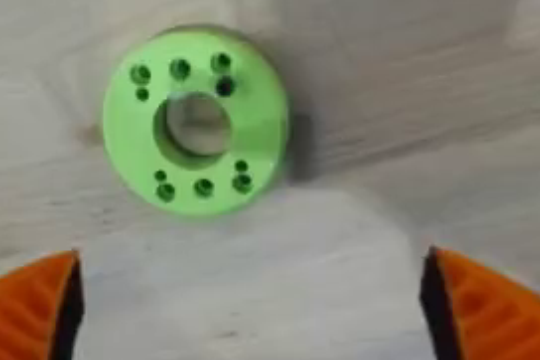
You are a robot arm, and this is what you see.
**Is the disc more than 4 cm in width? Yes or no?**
Yes

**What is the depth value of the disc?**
Around 34.4 cm

